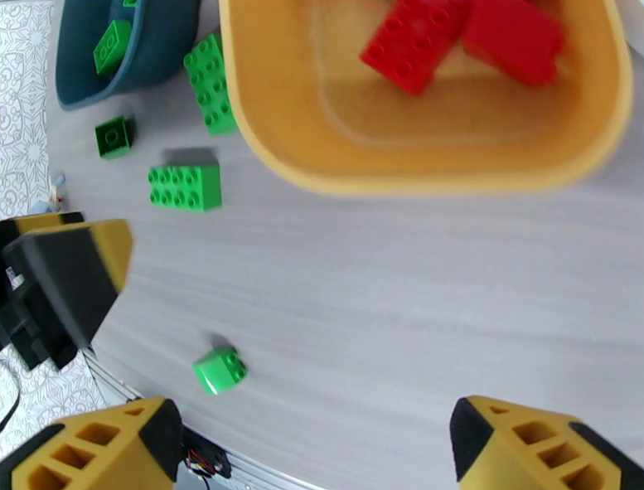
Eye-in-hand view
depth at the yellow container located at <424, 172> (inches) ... 4.8
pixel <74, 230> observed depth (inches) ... 4.9
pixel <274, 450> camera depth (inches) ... 12.6
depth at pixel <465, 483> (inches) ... 2.9
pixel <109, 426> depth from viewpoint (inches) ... 2.6
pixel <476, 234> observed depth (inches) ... 6.8
